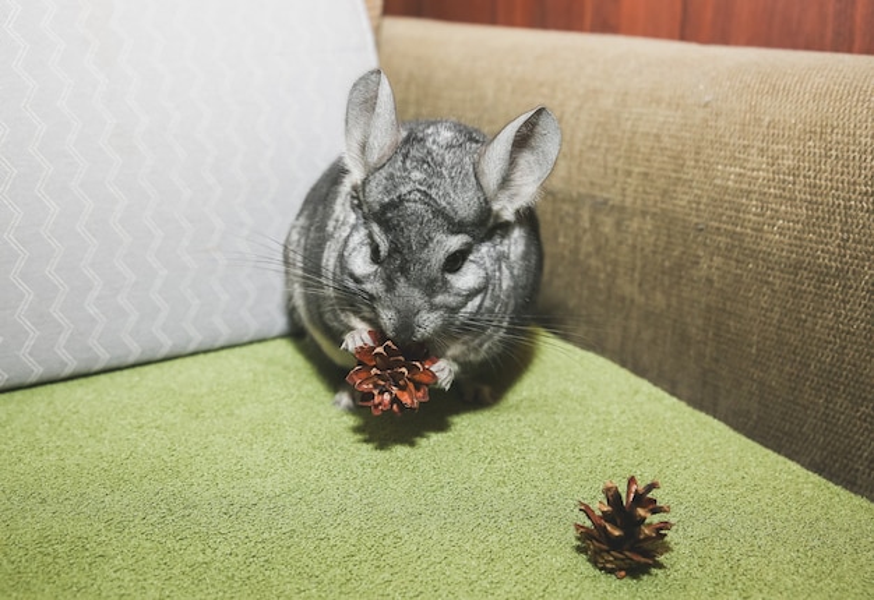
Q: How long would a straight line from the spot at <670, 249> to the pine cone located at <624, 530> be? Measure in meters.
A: 0.206
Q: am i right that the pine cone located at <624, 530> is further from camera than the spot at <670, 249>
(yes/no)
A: no
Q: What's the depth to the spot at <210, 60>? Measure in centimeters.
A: 70.3
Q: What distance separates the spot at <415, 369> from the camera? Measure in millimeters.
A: 619
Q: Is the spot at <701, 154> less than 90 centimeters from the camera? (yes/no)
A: yes
